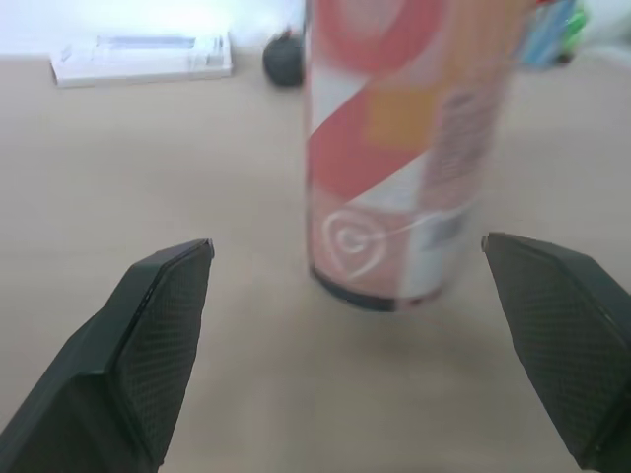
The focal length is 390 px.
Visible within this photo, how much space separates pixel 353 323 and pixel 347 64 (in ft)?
0.33

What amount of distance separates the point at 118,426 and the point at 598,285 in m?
0.08

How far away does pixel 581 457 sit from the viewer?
66 millimetres

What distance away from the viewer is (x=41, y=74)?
0.42 meters

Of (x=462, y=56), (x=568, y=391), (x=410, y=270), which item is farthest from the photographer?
(x=410, y=270)

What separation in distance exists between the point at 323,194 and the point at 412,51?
0.05 meters

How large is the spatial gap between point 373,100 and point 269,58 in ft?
0.99

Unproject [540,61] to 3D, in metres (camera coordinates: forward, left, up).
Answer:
(0.430, -0.251, 0.194)

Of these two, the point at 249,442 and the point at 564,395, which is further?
the point at 249,442

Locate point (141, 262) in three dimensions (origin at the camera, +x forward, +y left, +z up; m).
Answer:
(0.077, 0.034, -0.005)

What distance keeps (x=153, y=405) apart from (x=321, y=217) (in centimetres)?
8.7

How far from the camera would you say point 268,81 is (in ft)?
1.40

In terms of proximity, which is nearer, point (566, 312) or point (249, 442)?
point (566, 312)

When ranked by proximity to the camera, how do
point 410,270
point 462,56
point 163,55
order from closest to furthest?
1. point 462,56
2. point 410,270
3. point 163,55

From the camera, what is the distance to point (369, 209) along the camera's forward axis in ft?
0.42

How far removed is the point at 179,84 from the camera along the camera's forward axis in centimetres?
41.2

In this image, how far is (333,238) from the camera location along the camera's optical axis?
0.464ft

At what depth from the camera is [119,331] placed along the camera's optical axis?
0.06 m

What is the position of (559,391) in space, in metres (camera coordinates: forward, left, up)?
(0.072, -0.046, -0.029)

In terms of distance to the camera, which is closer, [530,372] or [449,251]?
[530,372]

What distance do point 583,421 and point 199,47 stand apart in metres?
0.52

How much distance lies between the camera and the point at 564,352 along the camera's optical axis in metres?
0.07

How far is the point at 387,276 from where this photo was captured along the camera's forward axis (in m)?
0.14
